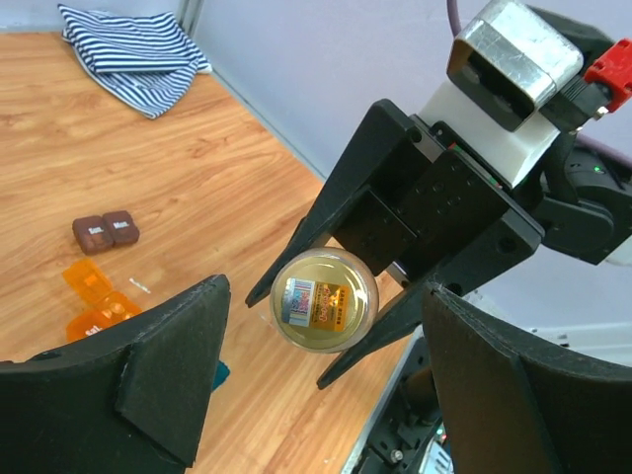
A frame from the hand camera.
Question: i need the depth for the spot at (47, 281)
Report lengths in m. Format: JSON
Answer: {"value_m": 0.371}

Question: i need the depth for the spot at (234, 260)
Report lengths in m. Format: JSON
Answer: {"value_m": 0.500}

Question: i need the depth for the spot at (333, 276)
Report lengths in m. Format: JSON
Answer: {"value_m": 0.155}

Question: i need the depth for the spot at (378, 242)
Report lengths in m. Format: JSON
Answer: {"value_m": 0.230}

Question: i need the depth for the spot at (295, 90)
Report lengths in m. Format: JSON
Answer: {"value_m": 0.749}

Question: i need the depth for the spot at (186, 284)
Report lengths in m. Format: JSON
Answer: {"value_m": 0.444}

